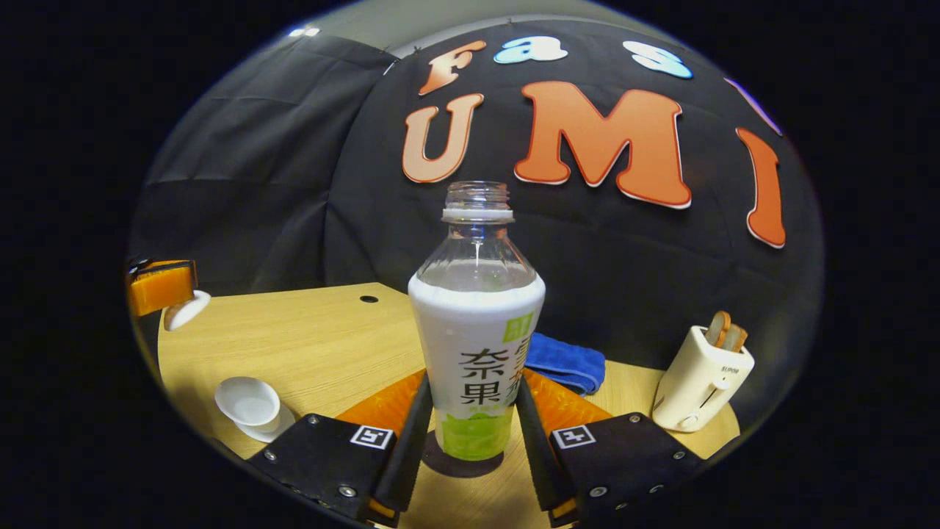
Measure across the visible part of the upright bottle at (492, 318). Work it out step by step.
Physical span ≈ 4.8 cm
Edge pixels: (419, 332), (541, 309)
Apparent span = √((541 − 419)² + (332 − 309)²) = 124 px
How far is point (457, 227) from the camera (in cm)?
8.9
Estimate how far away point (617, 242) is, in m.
0.361
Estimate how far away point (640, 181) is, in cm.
31.0
